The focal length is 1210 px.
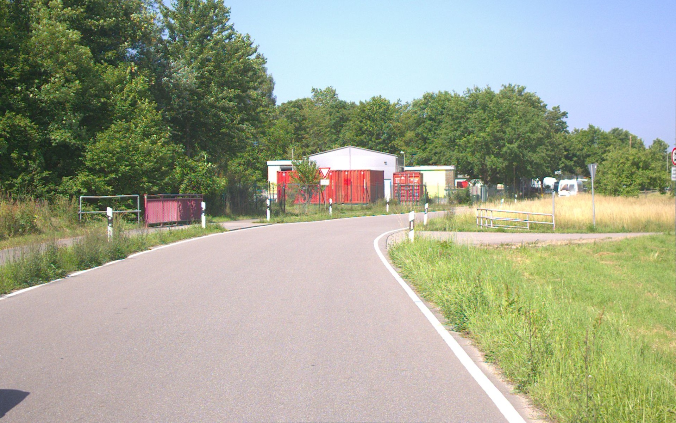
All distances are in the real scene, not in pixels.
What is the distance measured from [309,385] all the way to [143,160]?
126 ft

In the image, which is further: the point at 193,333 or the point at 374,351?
the point at 193,333

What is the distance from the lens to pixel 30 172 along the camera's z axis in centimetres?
4558

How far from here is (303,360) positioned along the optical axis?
1077 centimetres

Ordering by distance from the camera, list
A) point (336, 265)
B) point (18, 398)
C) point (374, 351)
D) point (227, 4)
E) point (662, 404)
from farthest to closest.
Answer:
point (227, 4) > point (336, 265) > point (374, 351) > point (18, 398) > point (662, 404)

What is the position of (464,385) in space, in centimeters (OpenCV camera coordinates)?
(101, 139, 945)

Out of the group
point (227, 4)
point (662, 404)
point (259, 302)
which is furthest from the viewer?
point (227, 4)

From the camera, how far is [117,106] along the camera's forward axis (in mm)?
48740

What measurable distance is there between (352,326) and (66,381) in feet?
14.8

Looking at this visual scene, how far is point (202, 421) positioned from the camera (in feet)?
25.9

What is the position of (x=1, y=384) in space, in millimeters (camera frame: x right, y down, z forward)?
(-2624, 1383, 9470)

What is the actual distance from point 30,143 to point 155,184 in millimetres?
5005

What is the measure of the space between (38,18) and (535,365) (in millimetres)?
46474

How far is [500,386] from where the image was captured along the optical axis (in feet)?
31.0

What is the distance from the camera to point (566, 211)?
55960mm

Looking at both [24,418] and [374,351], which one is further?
[374,351]

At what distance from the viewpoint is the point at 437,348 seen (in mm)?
11683

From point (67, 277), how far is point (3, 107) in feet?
85.1

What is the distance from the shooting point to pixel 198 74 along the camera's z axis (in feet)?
194

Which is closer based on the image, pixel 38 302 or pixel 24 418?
pixel 24 418

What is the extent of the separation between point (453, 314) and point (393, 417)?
6.80m

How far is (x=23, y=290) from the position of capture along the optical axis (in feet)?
59.8

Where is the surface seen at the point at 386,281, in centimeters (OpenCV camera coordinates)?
(84, 124, 2017)
